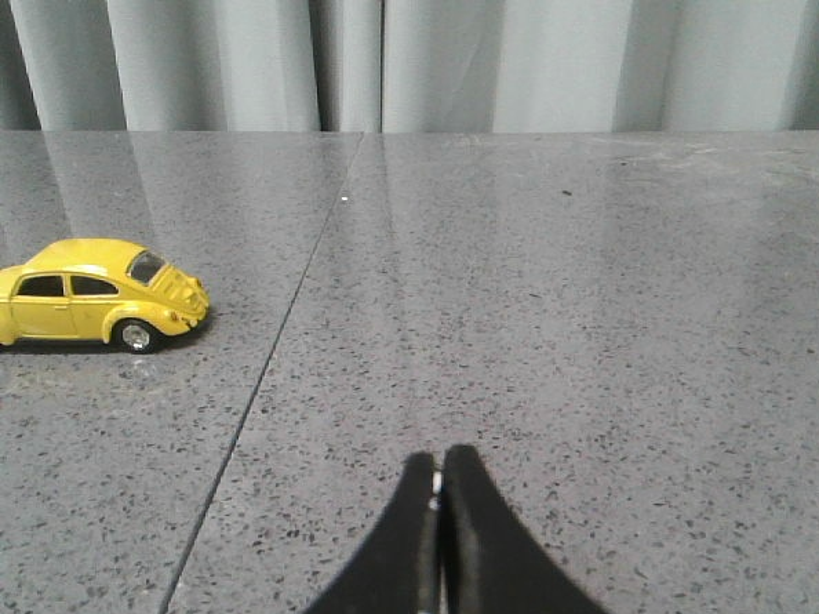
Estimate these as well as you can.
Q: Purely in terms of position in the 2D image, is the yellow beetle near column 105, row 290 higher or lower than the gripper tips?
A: higher
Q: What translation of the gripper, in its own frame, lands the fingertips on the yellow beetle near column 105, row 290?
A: left by 146 mm, down by 22 mm, forward by 178 mm
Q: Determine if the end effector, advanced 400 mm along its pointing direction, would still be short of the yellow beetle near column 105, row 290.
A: no
